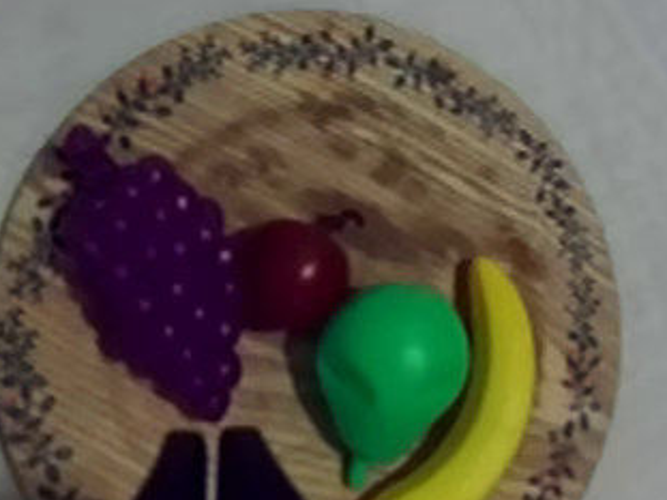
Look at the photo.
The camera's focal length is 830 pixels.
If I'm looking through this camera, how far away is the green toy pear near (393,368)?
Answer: Its depth is about 35.0cm.
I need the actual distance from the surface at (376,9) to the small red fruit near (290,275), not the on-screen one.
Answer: roughly 17.3cm
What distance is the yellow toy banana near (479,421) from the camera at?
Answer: I'd say 38.5cm.
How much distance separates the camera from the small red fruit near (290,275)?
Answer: I'd say 36.0cm.
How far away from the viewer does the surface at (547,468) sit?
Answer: The depth is 42.0cm.
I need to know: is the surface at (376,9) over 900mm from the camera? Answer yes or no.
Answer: No.
